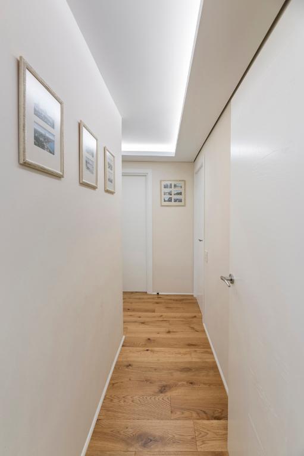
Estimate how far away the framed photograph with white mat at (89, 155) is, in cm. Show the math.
Edge pixels: (86, 125), (86, 186)
Physical size ~ 35.6 cm
Size in the image = 186 - 125 = 61 px
Focal length ~ 210 px
Depth = focal length * physical size / size in the image = 210 * 35.6 / 61 = 122.6 cm
